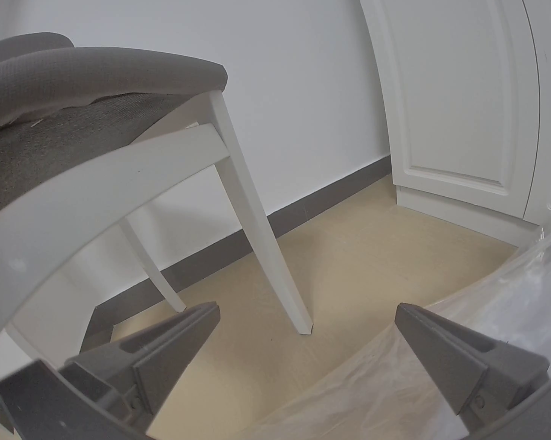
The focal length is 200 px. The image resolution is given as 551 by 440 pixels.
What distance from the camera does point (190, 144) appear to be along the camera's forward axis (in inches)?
5.98

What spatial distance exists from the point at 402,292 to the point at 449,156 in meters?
0.355

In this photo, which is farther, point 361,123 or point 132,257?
point 361,123

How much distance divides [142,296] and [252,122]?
0.633m

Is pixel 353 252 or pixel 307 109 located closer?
pixel 353 252

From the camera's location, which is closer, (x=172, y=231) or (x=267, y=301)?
(x=267, y=301)

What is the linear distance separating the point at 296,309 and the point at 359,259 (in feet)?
0.807

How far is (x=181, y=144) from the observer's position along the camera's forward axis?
143 millimetres

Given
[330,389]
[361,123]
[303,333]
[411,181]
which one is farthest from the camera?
[361,123]

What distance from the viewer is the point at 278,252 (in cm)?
26.8

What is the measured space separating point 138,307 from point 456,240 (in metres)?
0.964

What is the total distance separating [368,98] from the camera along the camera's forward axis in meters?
0.651

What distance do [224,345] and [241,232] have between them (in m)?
0.337

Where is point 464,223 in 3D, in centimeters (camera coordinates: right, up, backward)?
(52.3, -1.8, -38.7)

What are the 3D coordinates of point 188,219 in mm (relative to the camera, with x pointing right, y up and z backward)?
(-256, 1, -553)

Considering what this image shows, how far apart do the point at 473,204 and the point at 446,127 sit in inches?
8.41

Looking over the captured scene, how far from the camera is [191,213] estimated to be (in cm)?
55.3

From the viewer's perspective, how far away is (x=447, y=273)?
322 mm

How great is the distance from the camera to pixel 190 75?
0.116 m

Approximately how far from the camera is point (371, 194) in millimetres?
729

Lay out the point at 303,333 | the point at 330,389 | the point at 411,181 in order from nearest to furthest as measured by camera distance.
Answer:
the point at 330,389 < the point at 303,333 < the point at 411,181

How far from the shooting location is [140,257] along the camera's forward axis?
42.3 centimetres

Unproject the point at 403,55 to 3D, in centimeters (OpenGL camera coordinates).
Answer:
(30.2, 41.2, -31.7)
